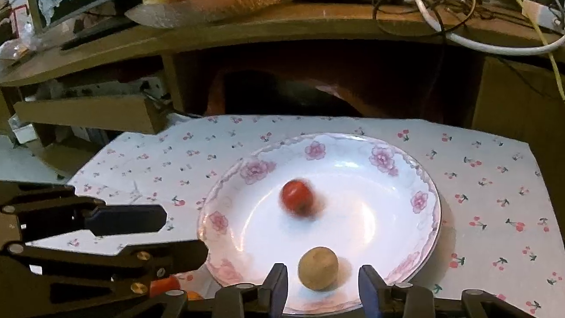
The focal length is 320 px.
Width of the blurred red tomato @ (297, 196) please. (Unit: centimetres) 2.9 cm or so.
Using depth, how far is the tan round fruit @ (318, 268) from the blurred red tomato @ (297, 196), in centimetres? The distance is about 7.1 cm.
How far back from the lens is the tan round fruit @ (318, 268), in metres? About 0.199 m.
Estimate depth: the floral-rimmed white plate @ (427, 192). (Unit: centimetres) Roughly 23.4 cm.
